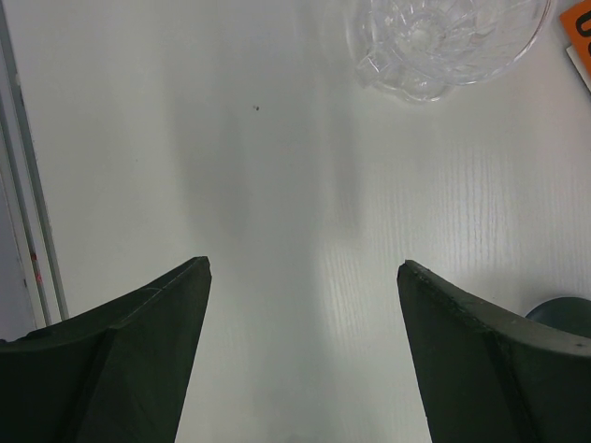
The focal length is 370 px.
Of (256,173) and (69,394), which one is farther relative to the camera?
(256,173)

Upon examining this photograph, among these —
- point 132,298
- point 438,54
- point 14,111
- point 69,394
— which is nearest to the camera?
point 69,394

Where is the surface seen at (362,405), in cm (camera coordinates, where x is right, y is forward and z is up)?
(6.0, 32.2, -16.4)

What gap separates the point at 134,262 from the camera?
1.021ft

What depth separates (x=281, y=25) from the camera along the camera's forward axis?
0.286 m

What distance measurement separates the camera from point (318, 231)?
0.305 meters

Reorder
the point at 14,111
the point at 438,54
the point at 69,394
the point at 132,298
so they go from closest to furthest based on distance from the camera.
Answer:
the point at 69,394 < the point at 132,298 < the point at 438,54 < the point at 14,111

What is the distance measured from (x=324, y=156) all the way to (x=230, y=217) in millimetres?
92

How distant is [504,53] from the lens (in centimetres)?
28.4

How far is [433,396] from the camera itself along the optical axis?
0.107 meters

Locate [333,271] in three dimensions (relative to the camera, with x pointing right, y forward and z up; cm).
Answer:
(3.2, 30.8, -4.2)

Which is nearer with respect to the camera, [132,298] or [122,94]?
[132,298]

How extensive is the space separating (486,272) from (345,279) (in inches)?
4.71

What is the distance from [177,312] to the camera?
0.371ft

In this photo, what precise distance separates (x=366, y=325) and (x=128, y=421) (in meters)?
0.254

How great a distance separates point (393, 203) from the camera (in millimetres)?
300

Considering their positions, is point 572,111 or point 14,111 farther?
point 14,111

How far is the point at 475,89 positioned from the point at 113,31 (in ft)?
0.959

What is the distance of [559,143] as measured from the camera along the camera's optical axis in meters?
0.291

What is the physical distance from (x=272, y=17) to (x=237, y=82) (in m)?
0.057

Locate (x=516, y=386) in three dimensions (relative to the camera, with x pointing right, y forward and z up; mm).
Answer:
(40, 65, -30)

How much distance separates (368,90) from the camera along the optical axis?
290 mm

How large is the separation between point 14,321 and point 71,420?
35.4 centimetres
